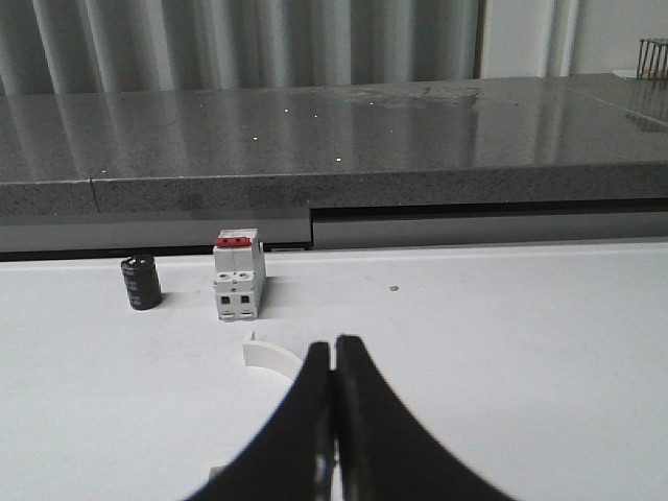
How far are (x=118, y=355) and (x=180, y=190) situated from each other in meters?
0.191

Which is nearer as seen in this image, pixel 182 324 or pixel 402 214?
pixel 182 324

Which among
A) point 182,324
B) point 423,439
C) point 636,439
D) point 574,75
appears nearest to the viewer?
point 423,439

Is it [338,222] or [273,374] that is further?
[338,222]

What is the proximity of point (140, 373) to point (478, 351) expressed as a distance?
0.272 metres

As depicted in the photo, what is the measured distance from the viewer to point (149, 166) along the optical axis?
590mm

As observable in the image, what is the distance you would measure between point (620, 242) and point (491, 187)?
6.76 inches

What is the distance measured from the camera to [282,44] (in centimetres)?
120.2

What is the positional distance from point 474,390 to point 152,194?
37.9cm

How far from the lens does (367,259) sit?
1.876 ft

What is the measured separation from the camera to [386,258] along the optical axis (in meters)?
0.572

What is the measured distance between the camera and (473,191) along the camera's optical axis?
548 millimetres

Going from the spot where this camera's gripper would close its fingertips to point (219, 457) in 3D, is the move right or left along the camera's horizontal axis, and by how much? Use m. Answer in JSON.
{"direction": "left", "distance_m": 0.074}

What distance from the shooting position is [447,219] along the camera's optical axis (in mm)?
582

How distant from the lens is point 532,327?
44.5 cm

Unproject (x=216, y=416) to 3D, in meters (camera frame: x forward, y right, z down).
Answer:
(0.365, -0.081, 0.126)

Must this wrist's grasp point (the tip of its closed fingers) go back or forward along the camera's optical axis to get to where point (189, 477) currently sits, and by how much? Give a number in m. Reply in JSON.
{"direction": "forward", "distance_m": 0.203}

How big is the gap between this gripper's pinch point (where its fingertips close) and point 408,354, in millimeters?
314

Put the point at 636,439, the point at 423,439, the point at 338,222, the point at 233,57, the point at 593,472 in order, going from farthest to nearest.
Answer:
the point at 233,57 > the point at 338,222 > the point at 636,439 > the point at 593,472 > the point at 423,439

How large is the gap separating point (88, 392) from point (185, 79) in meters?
1.018

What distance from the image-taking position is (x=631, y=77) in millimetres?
1056

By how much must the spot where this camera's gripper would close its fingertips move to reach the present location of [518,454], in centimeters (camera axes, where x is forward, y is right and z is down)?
(20.8, 11.5, 10.4)

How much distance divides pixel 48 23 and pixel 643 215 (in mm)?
1254

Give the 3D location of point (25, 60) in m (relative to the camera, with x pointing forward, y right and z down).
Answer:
(1.238, -0.729, -0.426)

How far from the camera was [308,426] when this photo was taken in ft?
0.258

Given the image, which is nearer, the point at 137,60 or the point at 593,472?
the point at 593,472

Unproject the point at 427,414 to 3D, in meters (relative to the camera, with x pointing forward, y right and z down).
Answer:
(0.358, 0.067, 0.122)
